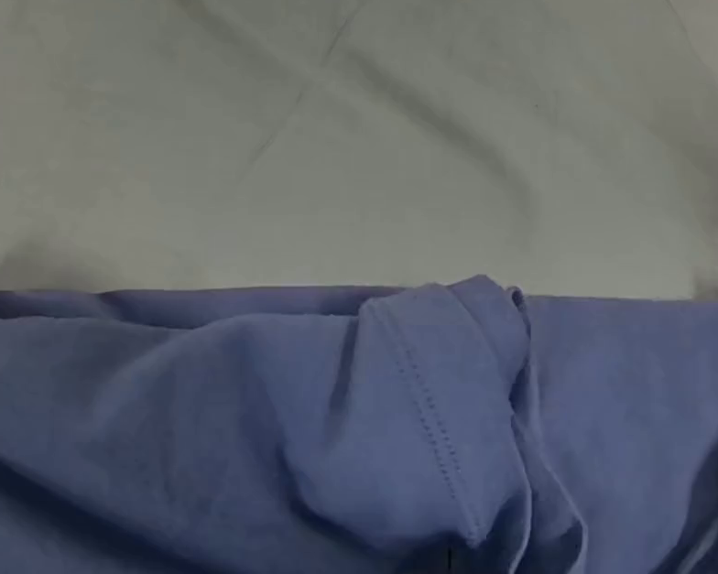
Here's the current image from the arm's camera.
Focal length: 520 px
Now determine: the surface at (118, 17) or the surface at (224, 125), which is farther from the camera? Between the surface at (118, 17) and the surface at (224, 125), the greater distance from the camera belongs to the surface at (118, 17).
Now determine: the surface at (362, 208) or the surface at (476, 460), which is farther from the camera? Between the surface at (362, 208) and the surface at (476, 460), the greater distance from the camera belongs to the surface at (362, 208).
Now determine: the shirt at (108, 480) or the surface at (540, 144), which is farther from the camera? Between the shirt at (108, 480) and the surface at (540, 144), the greater distance from the camera belongs to the surface at (540, 144).
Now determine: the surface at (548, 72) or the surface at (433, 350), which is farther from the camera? Between the surface at (548, 72) and the surface at (433, 350), the greater distance from the camera belongs to the surface at (548, 72).
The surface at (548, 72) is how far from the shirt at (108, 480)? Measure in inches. The real-world distance between the shirt at (108, 480) and the surface at (548, 72) is approximately 10.1 inches.
